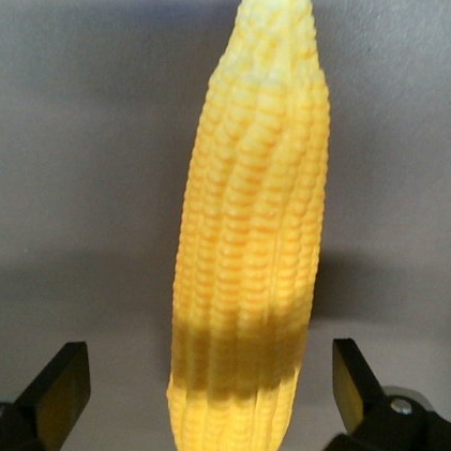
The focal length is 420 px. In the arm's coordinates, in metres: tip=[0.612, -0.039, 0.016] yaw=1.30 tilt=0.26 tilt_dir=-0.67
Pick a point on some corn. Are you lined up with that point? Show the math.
Corn: at (254, 194)
Spot straight below the gripper: (212, 346)
Gap right in the image: about 0.018 m
Gap up in the image: about 0.073 m
Image right, in the arm's axes = (cos(yaw), sin(yaw)) = (cos(1.30), sin(1.30)) = (0.267, 0.964)
Image up, in the arm's axes = (-sin(yaw), cos(yaw)) = (-0.964, 0.267)
Move = gap right * image right + gap up * image up = 0.018 * (0.267, 0.964) + 0.073 * (-0.964, 0.267) = (-0.066, 0.037) m
Target = tip + move = (0.612, -0.039) + (-0.066, 0.037) = (0.546, -0.002) m
Length of the move = sqrt((-0.066)^2 + 0.037^2) = 0.076 m
Lined up (within 0.02 m)? 0.076 >= 0.02, so no
